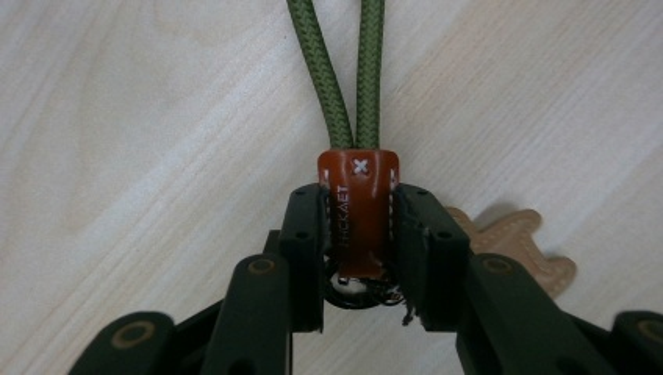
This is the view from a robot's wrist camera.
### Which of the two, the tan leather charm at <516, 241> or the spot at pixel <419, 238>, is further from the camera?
The tan leather charm at <516, 241>, it's more distant.

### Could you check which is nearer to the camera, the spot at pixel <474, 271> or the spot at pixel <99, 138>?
The spot at pixel <474, 271> is closer.

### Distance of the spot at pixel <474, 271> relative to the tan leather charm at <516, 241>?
Somewhere around 0.053 metres.

